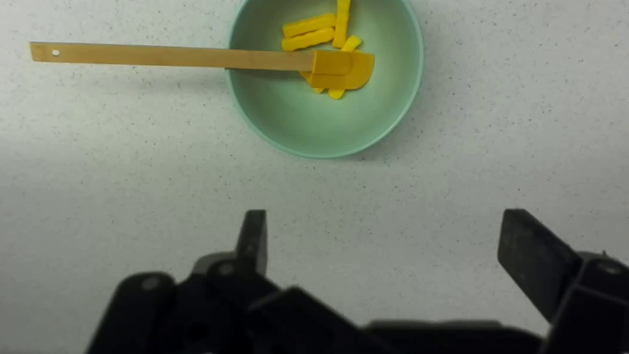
Give me the depth of the point at x=180, y=13. A rough figure will do. Answer in a sentence. It's roughly 17in from the lens.
Where along the depth axis is the point at x=15, y=107, counting from the camera? A rough figure will do. Tell me briefly. Maybe 18in.
Please report the distance between the lens and the point at x=469, y=38. A rough figure will do. Answer in a sentence. Its depth is about 17in.
How distant is the point at x=141, y=238 from the point at x=387, y=92? A rough figure will do. Tell me briefly. About 14in apart.
At what distance from the camera does the point at x=141, y=238 appear? A rough figure will do. Tell me briefly. 21in.
Need to know the nearer one: the point at x=86, y=322 or the point at x=387, y=92. Answer in a sentence. That would be the point at x=387, y=92.
